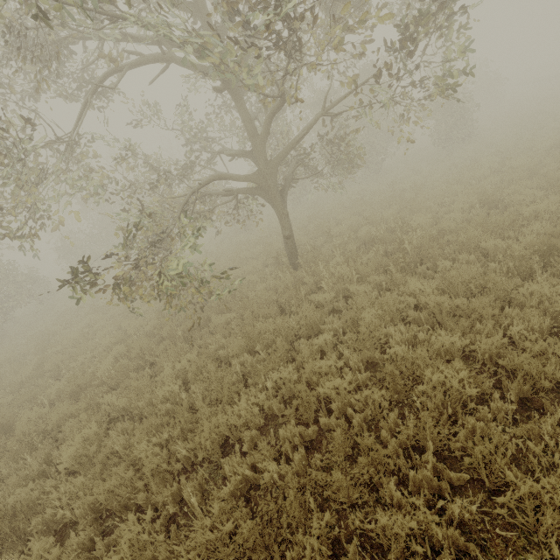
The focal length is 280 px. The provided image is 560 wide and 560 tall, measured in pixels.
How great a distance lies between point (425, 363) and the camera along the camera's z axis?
165 inches

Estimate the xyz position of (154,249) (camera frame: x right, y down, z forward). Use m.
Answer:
(-3.01, -0.72, 6.71)

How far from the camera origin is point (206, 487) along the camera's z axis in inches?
146

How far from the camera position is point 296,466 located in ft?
12.2

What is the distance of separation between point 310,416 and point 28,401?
8706mm

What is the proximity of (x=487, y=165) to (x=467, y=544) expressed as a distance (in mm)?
12677

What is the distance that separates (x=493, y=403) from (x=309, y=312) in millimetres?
3434

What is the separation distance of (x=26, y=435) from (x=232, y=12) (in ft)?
28.7

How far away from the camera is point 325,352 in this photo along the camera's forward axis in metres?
5.44

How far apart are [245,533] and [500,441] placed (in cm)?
299

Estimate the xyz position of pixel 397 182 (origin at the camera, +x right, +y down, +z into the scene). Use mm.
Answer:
(6141, -5090, 14609)

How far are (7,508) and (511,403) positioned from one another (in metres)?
7.57

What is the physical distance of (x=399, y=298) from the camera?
5.88 meters

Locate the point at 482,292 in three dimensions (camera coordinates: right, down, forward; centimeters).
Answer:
(383, 24, 529)

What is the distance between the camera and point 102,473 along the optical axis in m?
4.81

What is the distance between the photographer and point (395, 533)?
282 centimetres

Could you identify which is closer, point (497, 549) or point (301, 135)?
point (497, 549)

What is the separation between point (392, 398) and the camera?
3998mm

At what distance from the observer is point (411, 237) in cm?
728

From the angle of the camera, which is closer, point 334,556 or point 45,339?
point 334,556

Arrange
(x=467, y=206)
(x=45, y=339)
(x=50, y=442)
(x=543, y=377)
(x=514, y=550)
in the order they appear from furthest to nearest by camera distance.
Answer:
(x=45, y=339), (x=467, y=206), (x=50, y=442), (x=543, y=377), (x=514, y=550)

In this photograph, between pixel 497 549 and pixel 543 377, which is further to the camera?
pixel 543 377

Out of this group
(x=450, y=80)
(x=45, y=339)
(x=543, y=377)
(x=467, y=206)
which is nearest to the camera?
(x=543, y=377)
